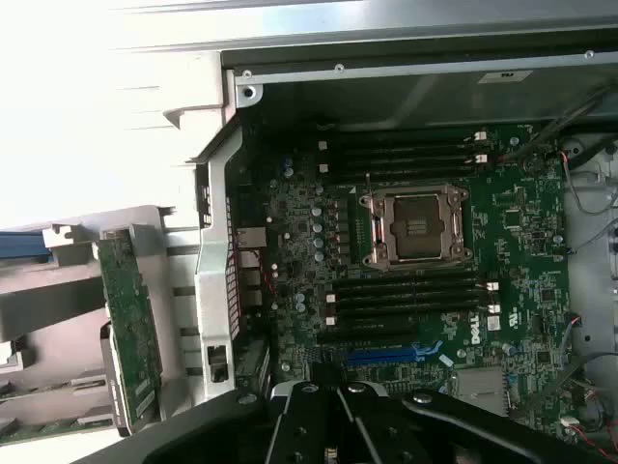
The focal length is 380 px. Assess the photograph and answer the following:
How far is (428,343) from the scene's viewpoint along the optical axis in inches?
14.00

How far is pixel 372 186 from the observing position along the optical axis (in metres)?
0.354

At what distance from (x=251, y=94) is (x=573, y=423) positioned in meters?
0.406

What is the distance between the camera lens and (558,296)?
0.356m

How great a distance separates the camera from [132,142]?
0.371 metres

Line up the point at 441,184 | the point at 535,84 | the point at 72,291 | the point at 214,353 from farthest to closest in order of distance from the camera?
the point at 441,184
the point at 72,291
the point at 535,84
the point at 214,353

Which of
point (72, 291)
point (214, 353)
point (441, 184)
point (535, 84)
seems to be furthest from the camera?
point (441, 184)

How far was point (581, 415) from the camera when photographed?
358mm

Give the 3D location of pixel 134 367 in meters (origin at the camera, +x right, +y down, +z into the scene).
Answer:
(-0.141, 0.107, 0.307)

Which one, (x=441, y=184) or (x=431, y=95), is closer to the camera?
(x=431, y=95)

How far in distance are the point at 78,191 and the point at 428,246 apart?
0.340m

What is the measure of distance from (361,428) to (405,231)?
0.922 ft

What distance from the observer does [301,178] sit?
1.157 feet

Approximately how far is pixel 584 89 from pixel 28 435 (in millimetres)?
560

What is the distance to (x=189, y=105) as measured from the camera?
204 mm

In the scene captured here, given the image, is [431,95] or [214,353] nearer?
[214,353]

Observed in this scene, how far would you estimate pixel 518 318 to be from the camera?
1.168 ft

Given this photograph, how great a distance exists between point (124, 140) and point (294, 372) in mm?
278

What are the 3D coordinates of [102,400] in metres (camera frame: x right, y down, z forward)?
(-0.195, 0.156, 0.358)

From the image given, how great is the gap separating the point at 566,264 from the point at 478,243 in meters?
0.087

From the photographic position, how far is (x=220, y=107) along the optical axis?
205 mm

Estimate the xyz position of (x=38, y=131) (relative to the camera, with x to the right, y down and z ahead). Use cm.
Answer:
(-26.5, -10.3, 36.9)

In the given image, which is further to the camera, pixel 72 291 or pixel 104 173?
pixel 104 173
